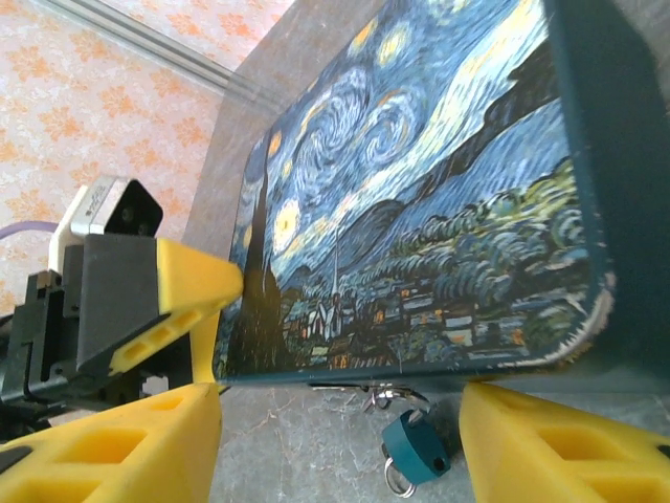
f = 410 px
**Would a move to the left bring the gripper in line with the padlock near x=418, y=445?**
no

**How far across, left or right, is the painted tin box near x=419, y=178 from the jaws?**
2.0 centimetres right

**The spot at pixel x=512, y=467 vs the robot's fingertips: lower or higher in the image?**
lower

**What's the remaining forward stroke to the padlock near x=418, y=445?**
3.6 centimetres

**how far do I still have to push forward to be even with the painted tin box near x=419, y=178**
3.2 centimetres

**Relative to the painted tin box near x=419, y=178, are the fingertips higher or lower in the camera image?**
lower

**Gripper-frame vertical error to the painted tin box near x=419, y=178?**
4.3 centimetres up

